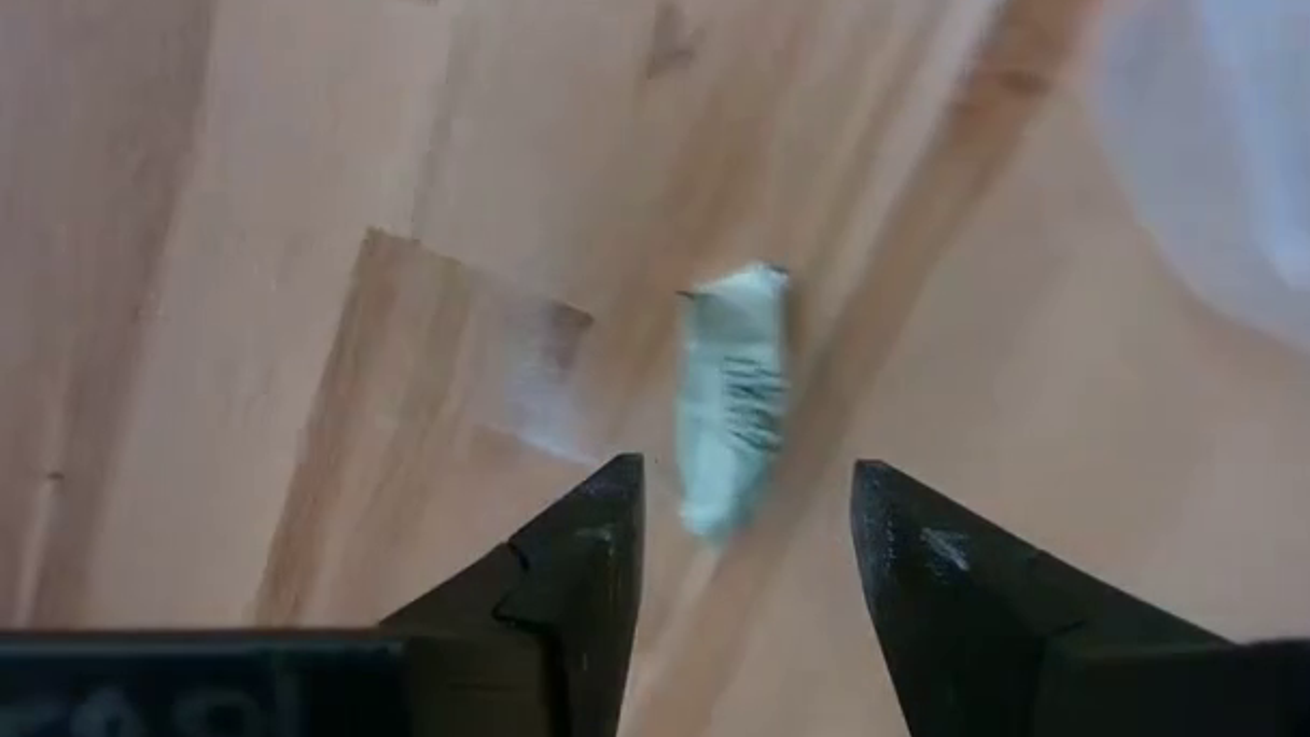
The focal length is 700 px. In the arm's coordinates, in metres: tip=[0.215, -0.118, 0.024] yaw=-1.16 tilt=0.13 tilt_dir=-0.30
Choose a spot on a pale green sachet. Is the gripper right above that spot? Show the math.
Pale green sachet: at (729, 404)
Going straight down, the gripper lands at: (734, 437)
Gap right in the image ≈ 0.000 m
Gap up in the image ≈ 0.007 m
Image right, in the arm's axes = (cos(yaw), sin(yaw)) = (cos(-1.16), sin(-1.16)) = (0.399, -0.917)
Image up, in the arm's axes = (-sin(yaw), cos(yaw)) = (0.917, 0.399)
Move = gap right * image right + gap up * image up = 0.000 * (0.399, -0.917) + 0.007 * (0.917, 0.399) = (0.006, 0.003) m
Goal = tip + move = (0.215, -0.118) + (0.006, 0.003) = (0.221, -0.115) m
Distance to move = sqrt(0.006^2 + 0.003^2) = 0.007 m
Lined up (within 0.02 m)? 0.007 < 0.02, so yes
